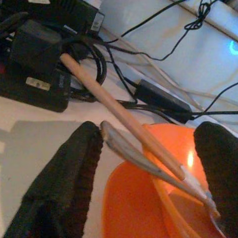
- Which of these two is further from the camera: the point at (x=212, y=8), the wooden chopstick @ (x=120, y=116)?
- The point at (x=212, y=8).
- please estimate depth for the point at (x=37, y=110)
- 23.1 cm.
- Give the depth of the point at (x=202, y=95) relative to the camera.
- 45.9 cm.
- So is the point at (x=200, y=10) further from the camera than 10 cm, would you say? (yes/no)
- Yes.
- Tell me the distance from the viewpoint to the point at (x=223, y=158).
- 7.5 cm.
